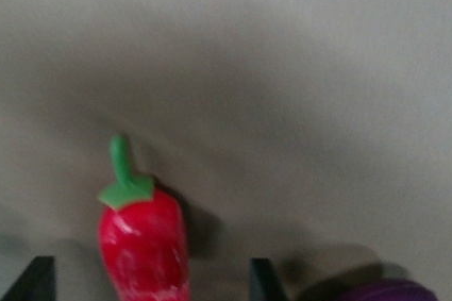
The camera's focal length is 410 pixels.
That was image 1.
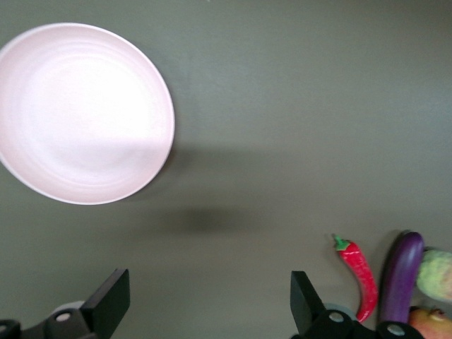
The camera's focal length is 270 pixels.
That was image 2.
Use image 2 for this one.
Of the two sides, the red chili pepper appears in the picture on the right.
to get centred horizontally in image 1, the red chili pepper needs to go right.
